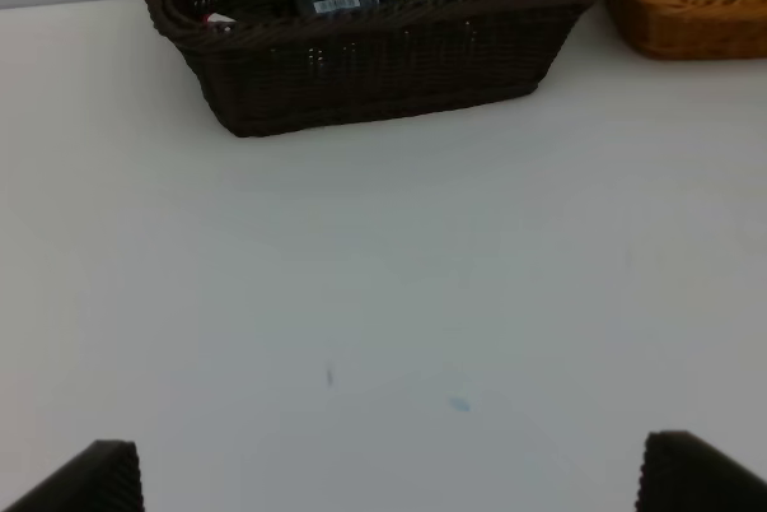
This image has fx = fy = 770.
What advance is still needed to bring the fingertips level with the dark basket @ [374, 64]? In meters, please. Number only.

0.415

